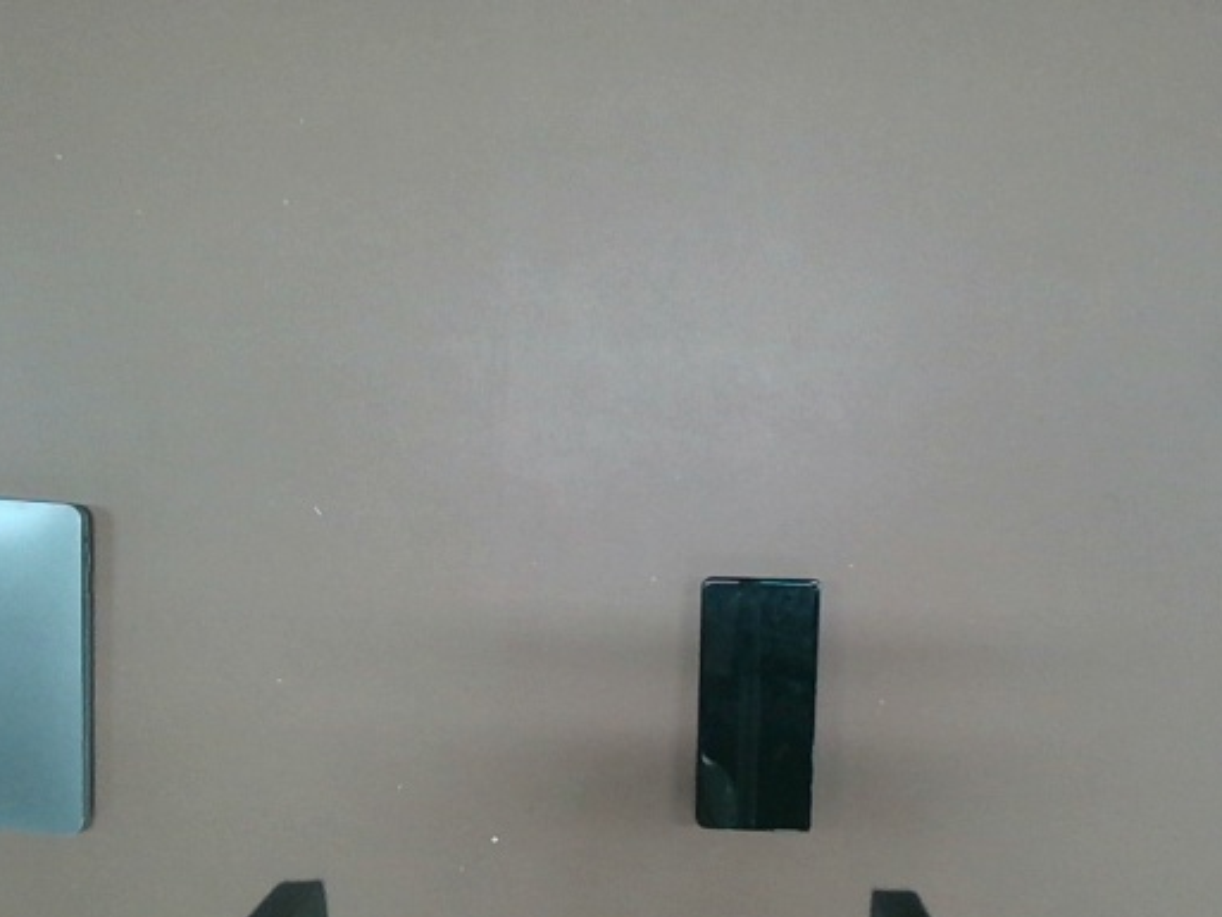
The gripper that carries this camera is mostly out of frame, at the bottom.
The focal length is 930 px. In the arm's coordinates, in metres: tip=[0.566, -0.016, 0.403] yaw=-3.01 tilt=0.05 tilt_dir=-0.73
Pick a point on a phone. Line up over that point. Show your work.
Phone: at (756, 701)
Going straight down, the gripper lands at: (667, 622)
Error right in the image ≈ 0.054 m
Error up in the image ≈ -0.047 m
Image right, in the arm's axes = (cos(yaw), sin(yaw)) = (cos(-3.01), sin(-3.01)) = (-0.991, -0.131)
Image up, in the arm's axes = (-sin(yaw), cos(yaw)) = (0.131, -0.991)
Move = error right × image right + error up × image up = 0.054 × (-0.991, -0.131) + (-0.047) × (0.131, -0.991) = (-0.060, 0.040) m
Target = tip + move = (0.566, -0.016) + (-0.060, 0.040) = (0.506, 0.024) m
Length of the move = √((-0.060)² + 0.040²) = 0.072 m
Lined up before moving (within 0.02 m)? 0.072 ≥ 0.02, so no
